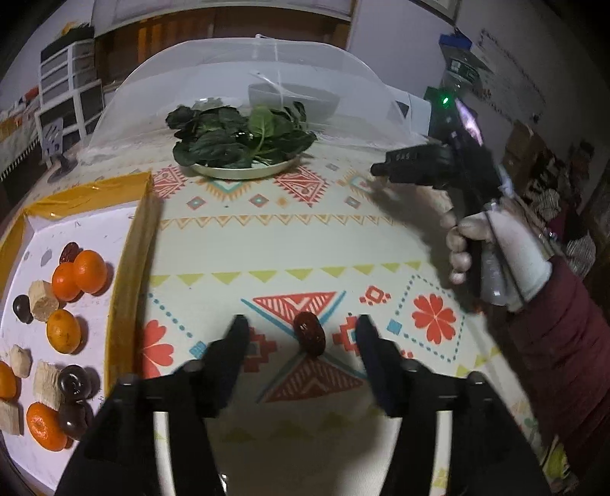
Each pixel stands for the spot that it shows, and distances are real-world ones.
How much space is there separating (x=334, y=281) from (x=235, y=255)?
8.7cm

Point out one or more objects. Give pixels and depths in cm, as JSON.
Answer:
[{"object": "yellow tray", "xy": [132, 244], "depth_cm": 14.0}]

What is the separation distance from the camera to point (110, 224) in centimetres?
18.8

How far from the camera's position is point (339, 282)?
0.197 metres

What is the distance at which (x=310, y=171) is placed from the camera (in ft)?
1.020

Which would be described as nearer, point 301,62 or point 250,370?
point 250,370

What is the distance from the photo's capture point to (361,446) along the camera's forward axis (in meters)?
0.113

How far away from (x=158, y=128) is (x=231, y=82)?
0.183 meters

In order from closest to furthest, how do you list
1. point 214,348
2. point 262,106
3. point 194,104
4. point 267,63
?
point 214,348 → point 262,106 → point 267,63 → point 194,104

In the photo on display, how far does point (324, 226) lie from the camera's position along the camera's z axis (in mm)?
240

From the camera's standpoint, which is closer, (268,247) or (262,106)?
(268,247)

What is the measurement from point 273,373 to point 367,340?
73 millimetres

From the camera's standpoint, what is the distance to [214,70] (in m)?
0.344

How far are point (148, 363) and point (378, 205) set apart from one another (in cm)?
29.5

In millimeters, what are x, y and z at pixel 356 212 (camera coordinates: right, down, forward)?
(62, -54, 265)

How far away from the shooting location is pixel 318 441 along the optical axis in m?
0.113

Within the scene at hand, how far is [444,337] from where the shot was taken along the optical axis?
17.5cm

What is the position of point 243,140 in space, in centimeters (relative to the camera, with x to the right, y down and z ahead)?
(-7.2, -14.3, 25.2)
